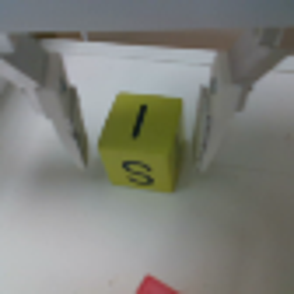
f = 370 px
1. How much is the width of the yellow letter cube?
37 mm
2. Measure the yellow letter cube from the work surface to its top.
36 mm
